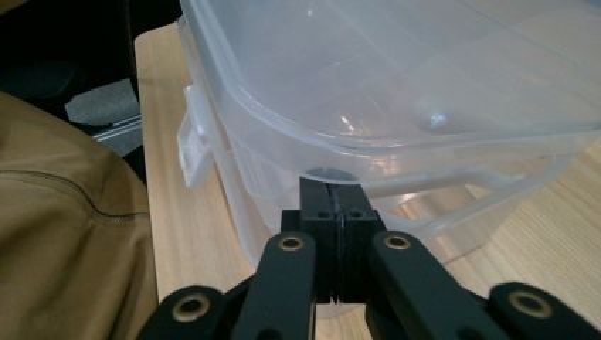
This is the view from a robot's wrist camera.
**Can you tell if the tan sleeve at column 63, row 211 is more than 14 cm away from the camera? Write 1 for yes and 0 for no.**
1

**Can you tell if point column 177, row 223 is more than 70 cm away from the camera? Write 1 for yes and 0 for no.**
0

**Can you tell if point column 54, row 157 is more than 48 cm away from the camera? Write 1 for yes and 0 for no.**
0

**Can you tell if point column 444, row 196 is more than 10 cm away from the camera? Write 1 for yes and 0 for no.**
1

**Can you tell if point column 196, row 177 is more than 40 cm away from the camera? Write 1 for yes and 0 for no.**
0

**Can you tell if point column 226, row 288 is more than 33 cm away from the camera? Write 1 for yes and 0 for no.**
0

